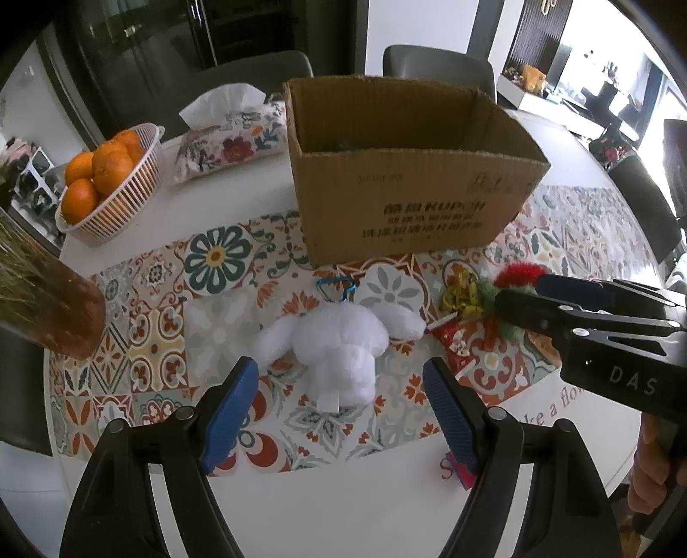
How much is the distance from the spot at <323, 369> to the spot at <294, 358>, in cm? Around 6.4 cm, point to point.
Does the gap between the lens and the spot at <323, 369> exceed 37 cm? no
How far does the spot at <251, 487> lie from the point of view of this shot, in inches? Roughly 7.8 in from the viewpoint.
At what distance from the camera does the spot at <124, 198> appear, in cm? Close to 28.3 cm.
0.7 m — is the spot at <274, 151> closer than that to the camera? yes
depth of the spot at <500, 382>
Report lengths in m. It's roughly 0.241 m from the lens.
